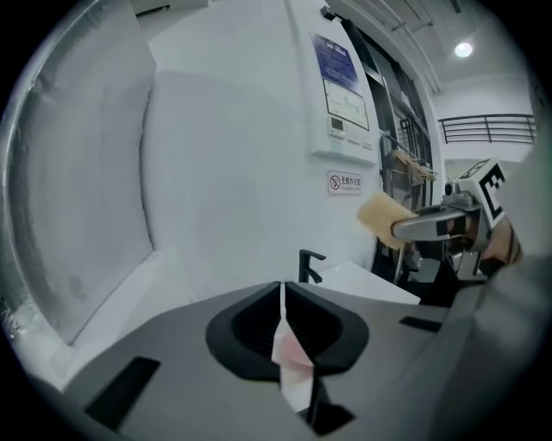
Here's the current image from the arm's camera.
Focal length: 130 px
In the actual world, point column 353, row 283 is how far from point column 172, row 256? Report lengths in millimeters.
Approx. 683 mm
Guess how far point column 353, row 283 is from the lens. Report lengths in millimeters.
Approx. 479 mm
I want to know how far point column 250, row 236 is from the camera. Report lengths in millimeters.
Approx. 435 mm
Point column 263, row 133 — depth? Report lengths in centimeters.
Approx. 38.5 cm
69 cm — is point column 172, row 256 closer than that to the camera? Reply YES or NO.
YES
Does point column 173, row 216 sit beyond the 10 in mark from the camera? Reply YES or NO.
YES
